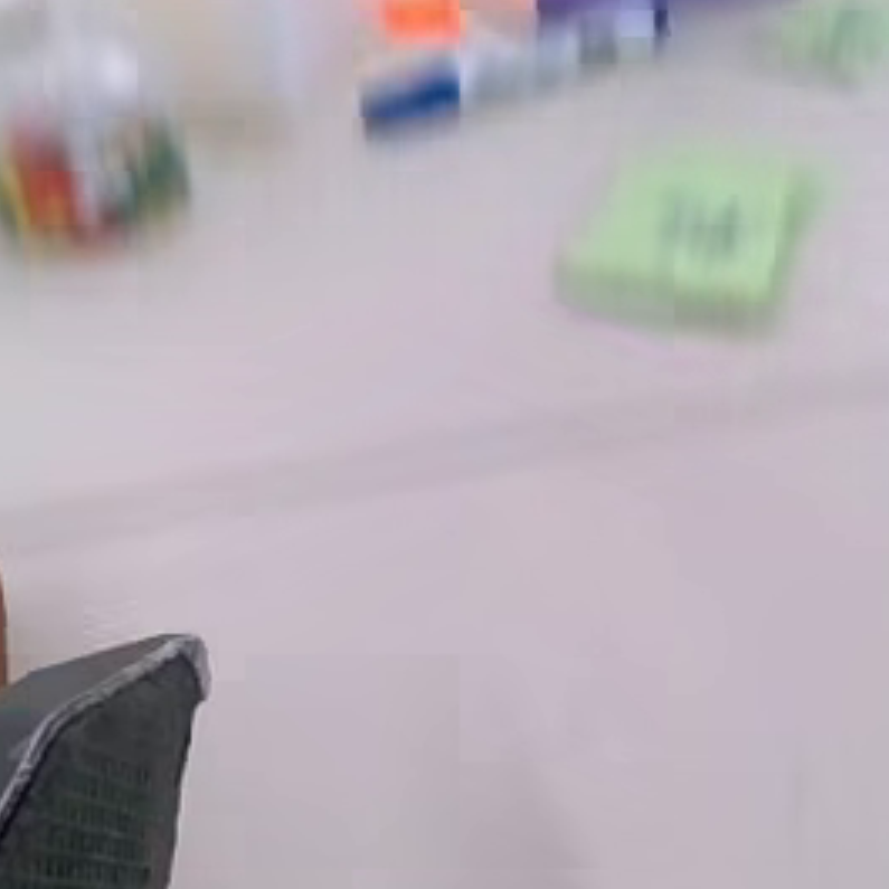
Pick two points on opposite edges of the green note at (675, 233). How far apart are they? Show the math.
Real size ≈ 5.6 cm
Opposite edges: (586, 230), (797, 239)
Size in the image = sqrt((797 - 586)^2 + (239 - 230)^2) = 211 px
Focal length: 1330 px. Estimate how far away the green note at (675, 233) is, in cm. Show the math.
Depth = focal length * real size / size in the image = 1330 * 5.6 / 211 = 35.3 cm
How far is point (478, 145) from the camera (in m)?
0.40
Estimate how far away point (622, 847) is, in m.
0.20
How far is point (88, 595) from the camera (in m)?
0.24
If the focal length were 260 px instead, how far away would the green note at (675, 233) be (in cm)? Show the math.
Depth = focal length * real size / size in the image = 260 * 5.6 / 211 = 6.9 cm
